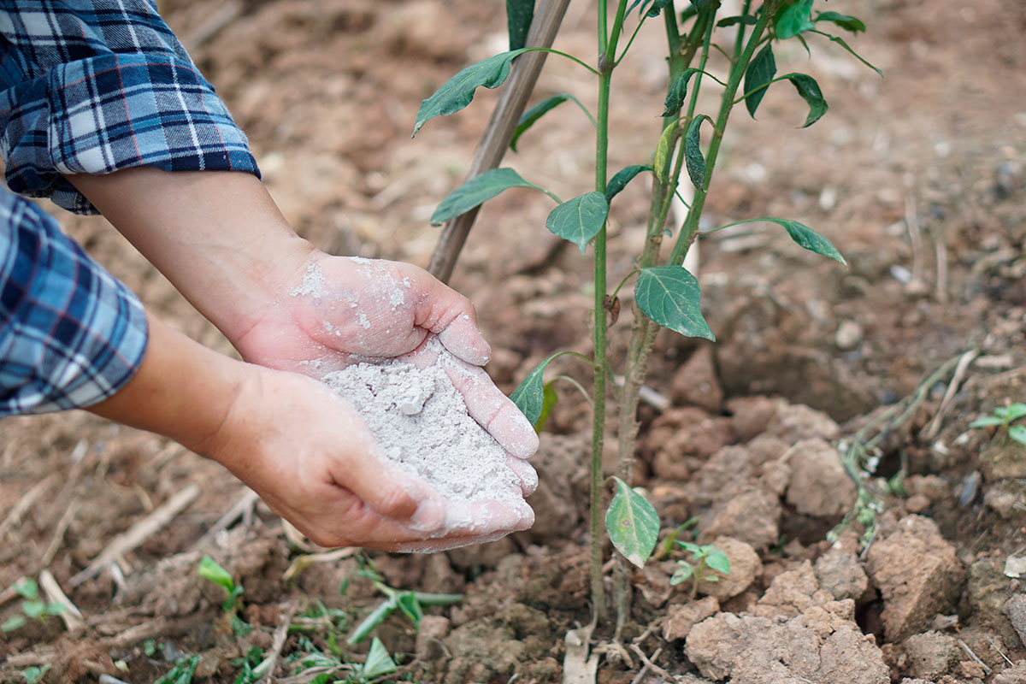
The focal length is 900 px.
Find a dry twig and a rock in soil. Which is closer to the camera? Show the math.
Dry twig: pixel (138, 533), depth ≈ 58.5 cm
Rock in soil: pixel (914, 575), depth ≈ 44.3 cm
Depths: 44.3 < 58.5
Answer: rock in soil
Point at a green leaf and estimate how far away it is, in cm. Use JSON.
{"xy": [478, 193], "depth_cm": 43.2}
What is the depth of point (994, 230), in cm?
64.9
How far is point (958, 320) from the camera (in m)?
0.610
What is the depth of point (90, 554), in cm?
57.5
